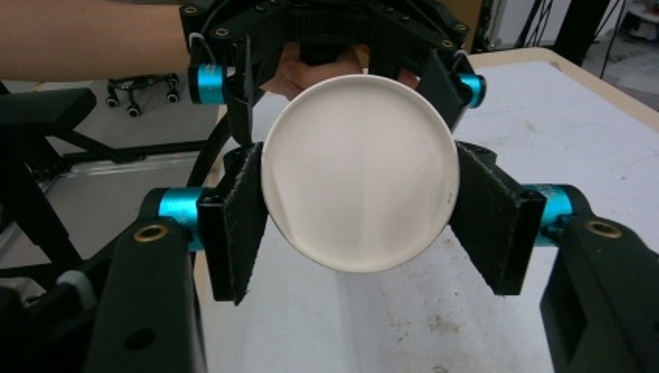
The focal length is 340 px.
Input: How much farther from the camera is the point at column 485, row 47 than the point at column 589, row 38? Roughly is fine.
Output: 74 cm
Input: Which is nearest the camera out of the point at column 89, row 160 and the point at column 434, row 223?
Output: The point at column 434, row 223
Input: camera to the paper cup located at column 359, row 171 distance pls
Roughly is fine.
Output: 10 cm
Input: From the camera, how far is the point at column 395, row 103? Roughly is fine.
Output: 10 cm
